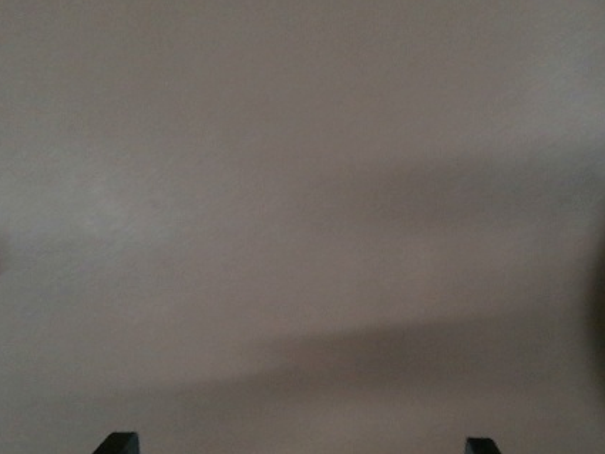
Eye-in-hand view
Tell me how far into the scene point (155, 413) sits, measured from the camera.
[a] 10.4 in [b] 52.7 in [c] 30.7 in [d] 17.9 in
[a] 10.4 in
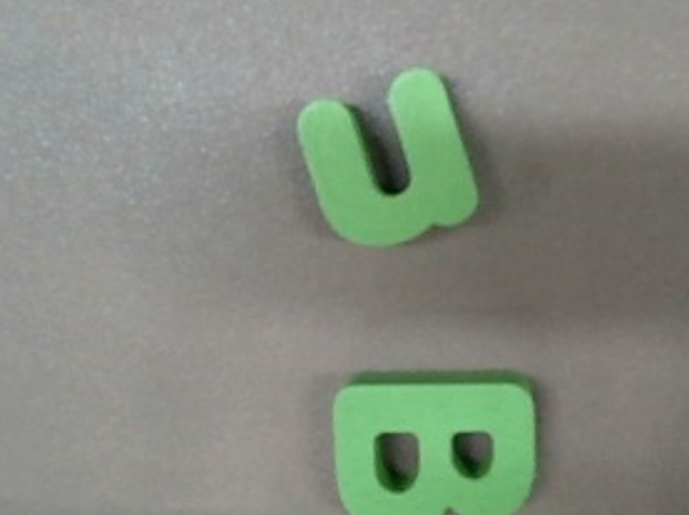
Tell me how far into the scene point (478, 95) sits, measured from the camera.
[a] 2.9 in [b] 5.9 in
[b] 5.9 in
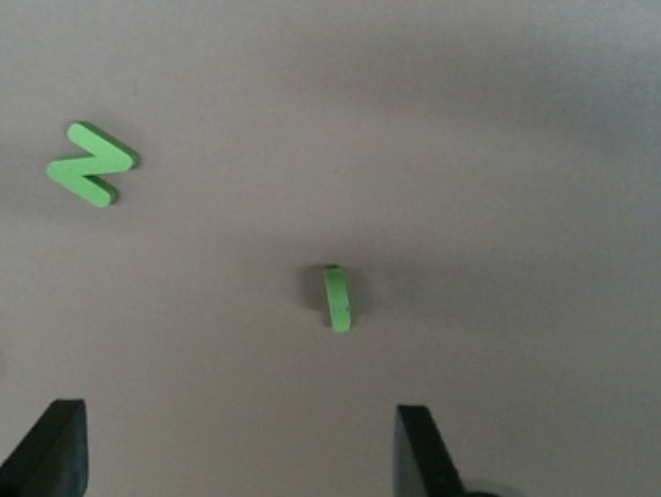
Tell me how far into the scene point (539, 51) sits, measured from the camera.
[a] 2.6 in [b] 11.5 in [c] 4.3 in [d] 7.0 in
[b] 11.5 in
